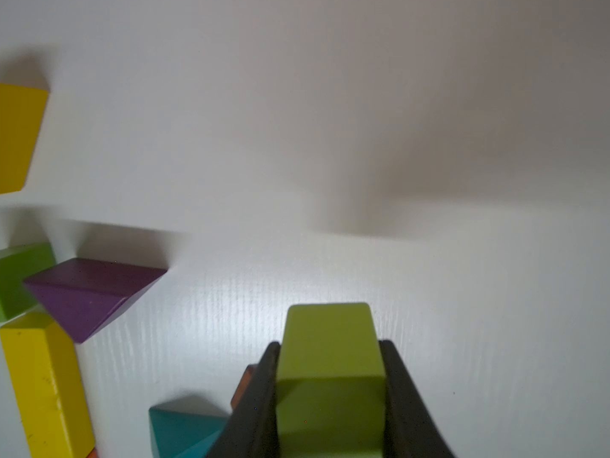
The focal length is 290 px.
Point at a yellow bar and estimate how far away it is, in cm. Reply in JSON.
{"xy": [38, 348], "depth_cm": 16.5}
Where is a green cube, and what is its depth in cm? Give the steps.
Location: (330, 375)
Opposite edges: (276, 381), (385, 379)
Size in pixels = √((385 - 276)² + (381 - 379)²) = 109 px
Physical size ≈ 2.8 cm
Depth = focal length · physical size / size in pixels = 290 · 2.8 / 109 = 7.4 cm
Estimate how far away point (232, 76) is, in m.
0.145
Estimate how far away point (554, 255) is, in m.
0.152
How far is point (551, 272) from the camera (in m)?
0.153
